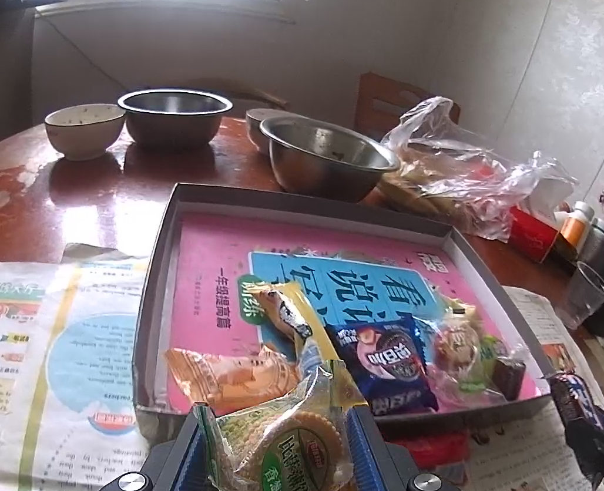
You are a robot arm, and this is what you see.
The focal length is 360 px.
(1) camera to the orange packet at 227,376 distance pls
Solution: 15.3 cm
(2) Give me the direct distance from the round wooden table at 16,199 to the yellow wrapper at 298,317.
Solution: 34.1 cm
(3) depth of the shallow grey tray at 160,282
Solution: 22.9 cm
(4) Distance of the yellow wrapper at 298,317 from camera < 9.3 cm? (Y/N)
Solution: N
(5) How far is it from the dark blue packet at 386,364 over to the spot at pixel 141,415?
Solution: 13.7 cm
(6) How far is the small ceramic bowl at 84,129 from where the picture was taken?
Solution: 36.6 cm
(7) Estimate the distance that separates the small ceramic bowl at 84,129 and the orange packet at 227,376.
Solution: 37.2 cm
